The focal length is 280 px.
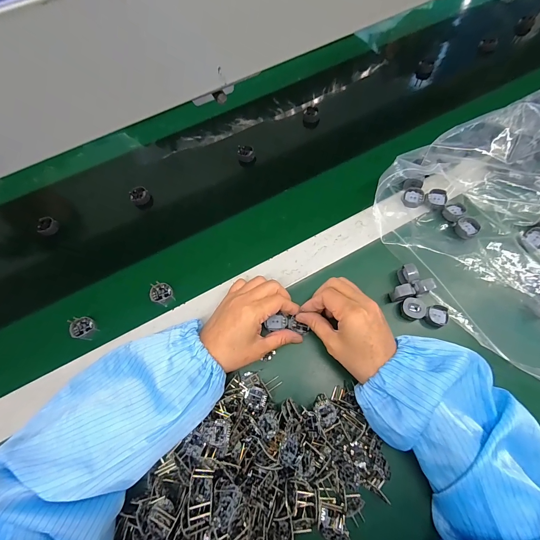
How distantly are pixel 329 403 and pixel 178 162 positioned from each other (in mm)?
743

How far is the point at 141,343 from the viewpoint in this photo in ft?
1.00

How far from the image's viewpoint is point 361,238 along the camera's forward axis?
15.78 inches

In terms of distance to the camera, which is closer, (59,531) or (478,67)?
(59,531)

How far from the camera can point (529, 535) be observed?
0.752 ft

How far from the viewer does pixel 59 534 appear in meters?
0.23

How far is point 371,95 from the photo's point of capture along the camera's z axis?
1.12 metres

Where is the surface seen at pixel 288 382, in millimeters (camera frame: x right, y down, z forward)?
(21, 134, 337)

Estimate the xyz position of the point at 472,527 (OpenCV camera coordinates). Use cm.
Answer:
(17.8, 22.7, 24.8)

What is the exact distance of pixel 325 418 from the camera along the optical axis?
0.30 metres

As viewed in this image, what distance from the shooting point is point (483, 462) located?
245mm

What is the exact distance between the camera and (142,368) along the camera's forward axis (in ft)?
0.94

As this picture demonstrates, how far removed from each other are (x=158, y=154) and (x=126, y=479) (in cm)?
60.0

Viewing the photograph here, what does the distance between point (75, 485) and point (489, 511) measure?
0.35 m

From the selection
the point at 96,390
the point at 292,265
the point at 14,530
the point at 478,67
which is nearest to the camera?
the point at 14,530

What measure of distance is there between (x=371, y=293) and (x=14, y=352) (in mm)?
500

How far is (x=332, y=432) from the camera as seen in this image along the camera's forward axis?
12.19 inches

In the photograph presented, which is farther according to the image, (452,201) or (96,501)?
(452,201)

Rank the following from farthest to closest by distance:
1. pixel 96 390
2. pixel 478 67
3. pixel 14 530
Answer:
pixel 478 67
pixel 96 390
pixel 14 530

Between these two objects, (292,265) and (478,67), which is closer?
(292,265)

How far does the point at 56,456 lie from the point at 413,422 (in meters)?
0.32

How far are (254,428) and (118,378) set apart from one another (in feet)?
0.50

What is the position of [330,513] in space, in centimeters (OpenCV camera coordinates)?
(6.1, 24.5, 28.4)
